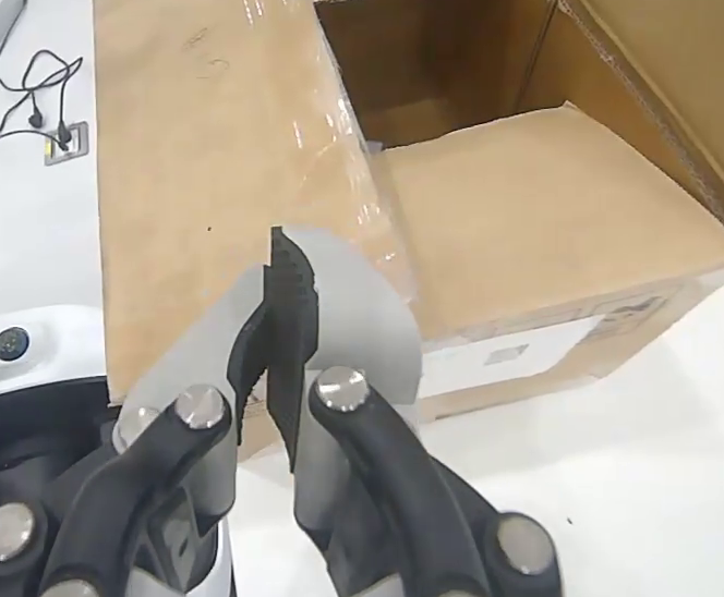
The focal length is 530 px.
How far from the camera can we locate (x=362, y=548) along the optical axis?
0.081 m

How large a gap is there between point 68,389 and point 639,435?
62.2 centimetres

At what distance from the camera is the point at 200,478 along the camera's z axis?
7.9 cm

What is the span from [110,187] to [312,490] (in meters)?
0.183

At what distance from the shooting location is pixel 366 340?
9.9cm

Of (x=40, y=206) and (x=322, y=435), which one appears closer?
(x=322, y=435)

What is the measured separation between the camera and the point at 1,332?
61.9 cm

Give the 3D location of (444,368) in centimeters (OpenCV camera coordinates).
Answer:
(3.2, 3.0, 22.9)

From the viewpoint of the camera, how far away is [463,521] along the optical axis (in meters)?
0.073

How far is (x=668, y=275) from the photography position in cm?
19.5

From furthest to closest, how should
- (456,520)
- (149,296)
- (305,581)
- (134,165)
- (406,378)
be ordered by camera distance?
(305,581) → (134,165) → (149,296) → (406,378) → (456,520)

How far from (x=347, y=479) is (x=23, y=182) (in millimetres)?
1400

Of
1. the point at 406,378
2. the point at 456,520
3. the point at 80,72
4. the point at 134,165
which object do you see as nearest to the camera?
the point at 456,520

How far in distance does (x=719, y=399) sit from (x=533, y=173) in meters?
0.212

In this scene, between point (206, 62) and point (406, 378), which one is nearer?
point (406, 378)

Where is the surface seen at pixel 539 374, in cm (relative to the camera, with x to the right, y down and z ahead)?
(8.7, 3.9, 28.1)

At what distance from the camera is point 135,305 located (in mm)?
191

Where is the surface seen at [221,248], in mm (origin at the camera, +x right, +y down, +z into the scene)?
(-57, -18, 199)

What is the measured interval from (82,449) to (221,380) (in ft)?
2.399

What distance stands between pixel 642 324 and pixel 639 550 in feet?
0.487

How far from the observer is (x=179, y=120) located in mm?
227

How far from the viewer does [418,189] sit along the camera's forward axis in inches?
9.08
